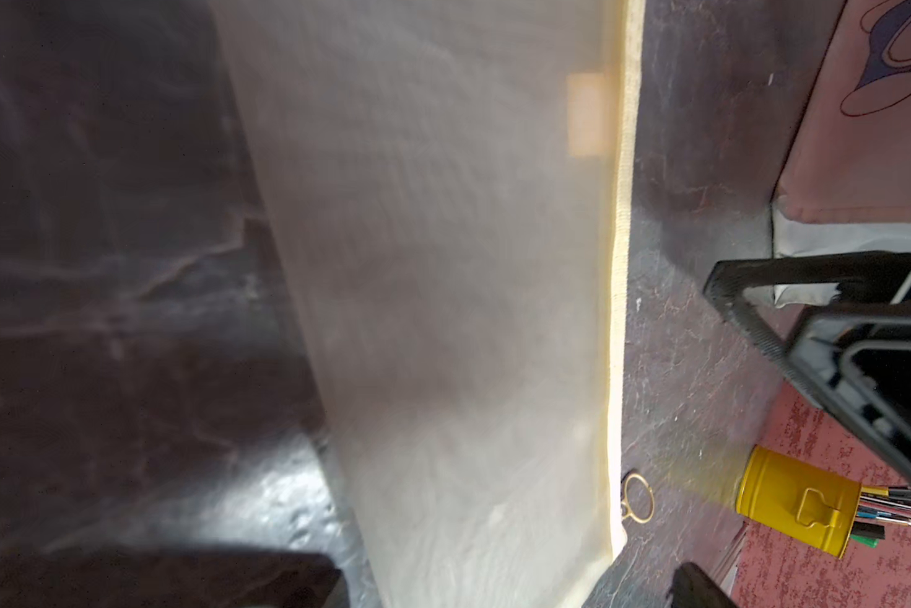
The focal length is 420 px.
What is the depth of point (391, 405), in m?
0.096
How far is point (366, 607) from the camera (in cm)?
10.4
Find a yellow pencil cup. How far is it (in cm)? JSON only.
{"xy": [798, 499], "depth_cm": 50.2}
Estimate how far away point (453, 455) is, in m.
0.115
